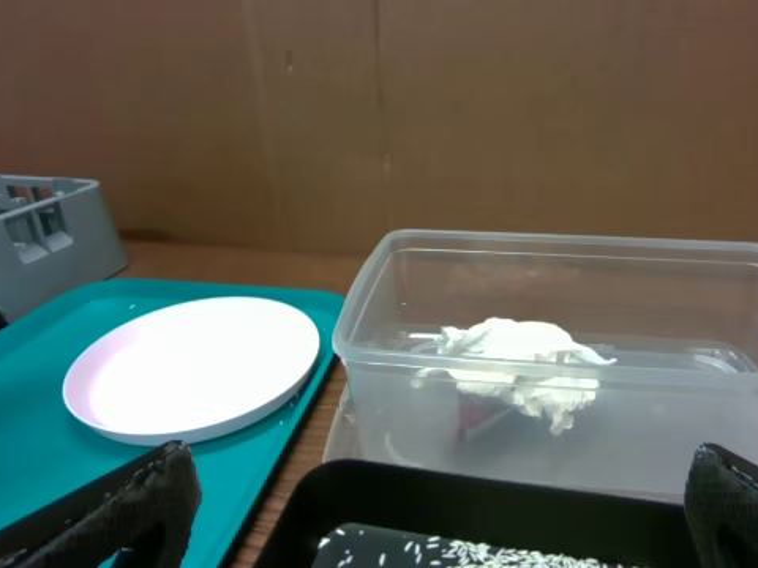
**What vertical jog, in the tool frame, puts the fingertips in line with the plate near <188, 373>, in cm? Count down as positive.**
16.5

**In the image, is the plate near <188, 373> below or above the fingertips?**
above

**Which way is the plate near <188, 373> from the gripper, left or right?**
left

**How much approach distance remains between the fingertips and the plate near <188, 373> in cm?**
26.9

